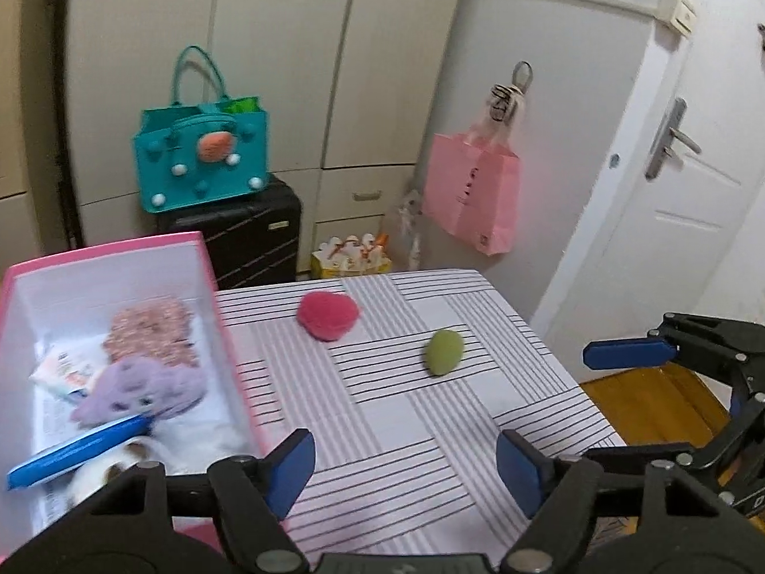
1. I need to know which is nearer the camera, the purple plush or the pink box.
The purple plush.
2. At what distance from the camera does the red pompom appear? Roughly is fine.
Approximately 44 cm.
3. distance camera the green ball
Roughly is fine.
Approximately 45 cm.
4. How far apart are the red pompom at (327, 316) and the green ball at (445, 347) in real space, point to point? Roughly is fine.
Approximately 13 cm.
